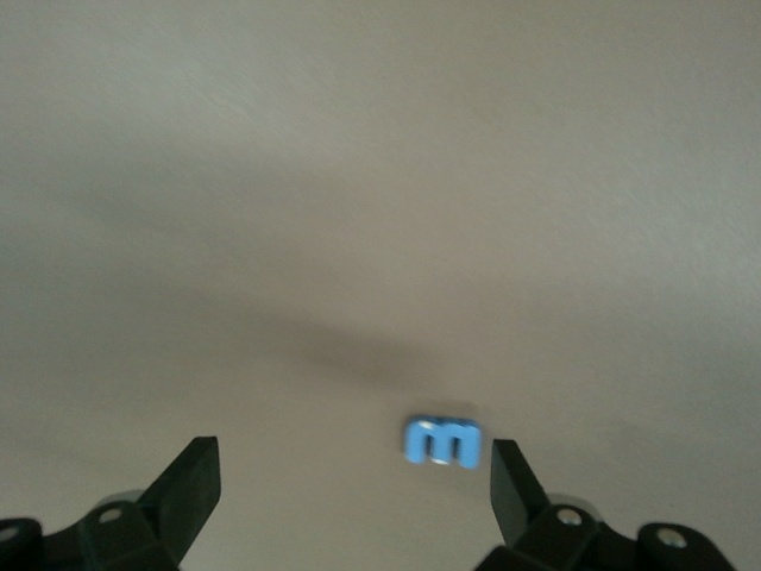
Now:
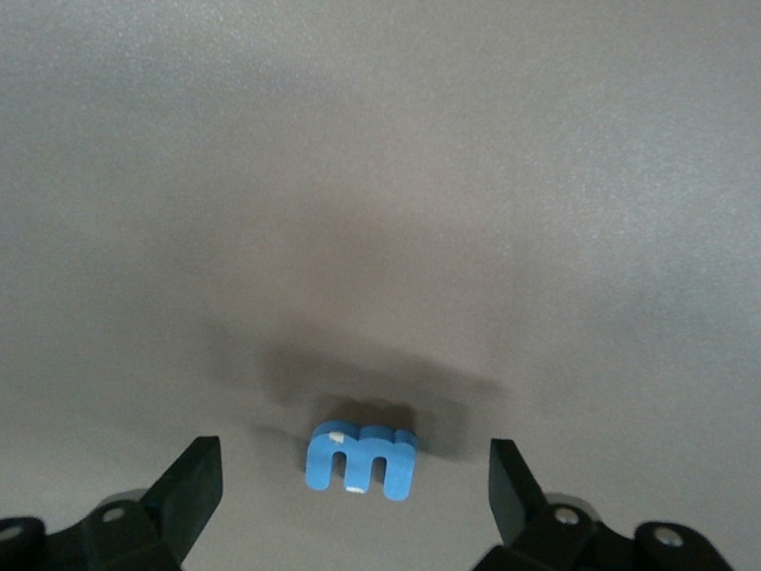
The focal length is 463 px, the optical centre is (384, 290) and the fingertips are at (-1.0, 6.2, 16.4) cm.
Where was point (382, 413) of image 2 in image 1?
[455, 407]
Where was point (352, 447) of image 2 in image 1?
[436, 431]
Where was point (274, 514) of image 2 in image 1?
[384, 483]
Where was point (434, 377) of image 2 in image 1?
[485, 382]
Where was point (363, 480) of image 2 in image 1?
[444, 455]
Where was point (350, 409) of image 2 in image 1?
[432, 406]
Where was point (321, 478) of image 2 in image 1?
[415, 454]
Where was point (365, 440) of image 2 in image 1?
[445, 426]
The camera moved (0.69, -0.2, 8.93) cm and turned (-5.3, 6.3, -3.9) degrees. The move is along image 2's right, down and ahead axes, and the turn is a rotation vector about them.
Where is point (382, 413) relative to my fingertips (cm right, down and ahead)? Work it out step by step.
In image 1: (455, 407)
Lens distortion: small
Corrected for the turn = (455, 407) rotated by (5.3, -6.3, 3.9) degrees = (396, 364)
Parallax in y = 364 − 413 = -49 px
Pixels from centre = 364 − 290 = 74 px
Depth = (focal length × move down − pixels from centre × move ahead) / parallax = (463 × (-0.2) − 74 × 8.93) / (-49) = (-92.6 − 660.82) / (-49) = -753.42 / (-49) = 15.4 cm
Right of the camera = (x − centre x) × depth / focal length = (382 − 384) × 15.4 / 463 = -0.1 cm
Down from the camera = (y − centre y) × depth / focal length = (413 − 290) × 15.4 / 463 = 4.1 cm
From the fingertips = (right, down, depth) − fingertips = (-0.1, 4.1, 15.4) − (-1.0, 6.2, 16.4) = (0.9, -2.1, -1.0) cm
Between the fingers? no
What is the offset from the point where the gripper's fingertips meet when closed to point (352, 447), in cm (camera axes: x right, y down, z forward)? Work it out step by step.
In image 1: (436, 431)
Lens distortion: small
Corrected for the turn = (436, 431) rotated by (5.3, -6.3, 3.9) degrees = (376, 386)
Parallax in y = 386 − 447 = -61 px
Pixels from centre = 386 − 290 = 96 px
Depth = (focal length × move down − pixels from centre × move ahead) / parallax = (463 × (-0.2) − 96 × 8.93) / (-61) = (-92.6 − 857.28) / (-61) = -949.88 / (-61) = 15.6 cm
Right of the camera = (x − centre x) × depth / focal length = (352 − 384) × 15.6 / 463 = -1.1 cm
Down from the camera = (y − centre y) × depth / focal length = (447 − 290) × 15.6 / 463 = 5.3 cm
From the fingertips = (right, down, depth) − fingertips = (-1.1, 5.3, 15.6) − (-1.0, 6.2, 16.4) = (-0.1, -0.9, -0.8) cm
Between the fingers? yes
